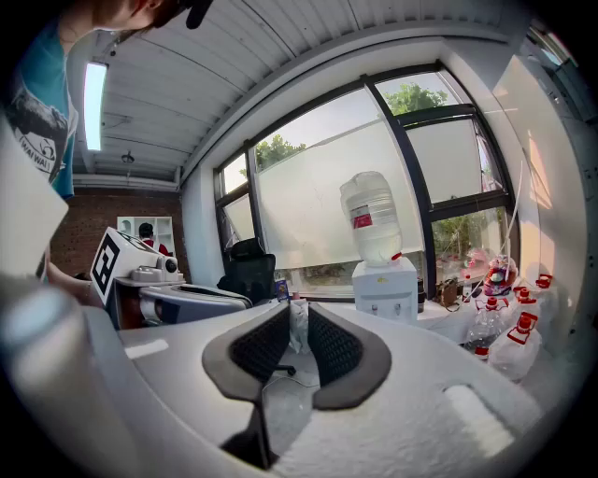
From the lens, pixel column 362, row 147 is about 110.9 centimeters away.
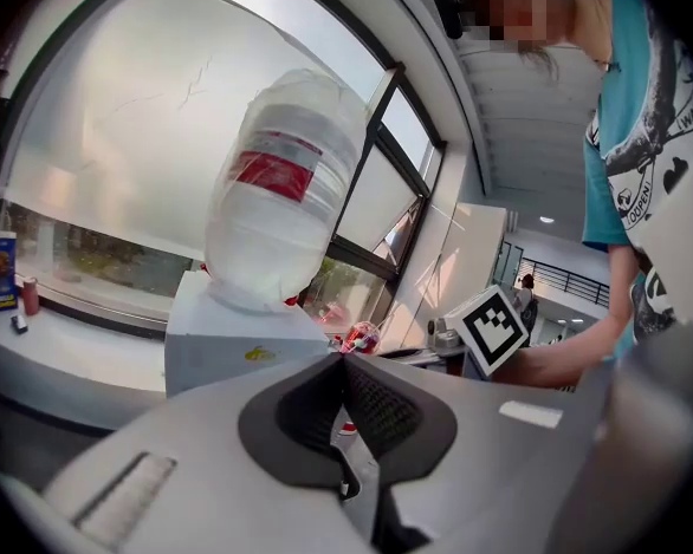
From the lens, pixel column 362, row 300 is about 177.1 centimeters away.
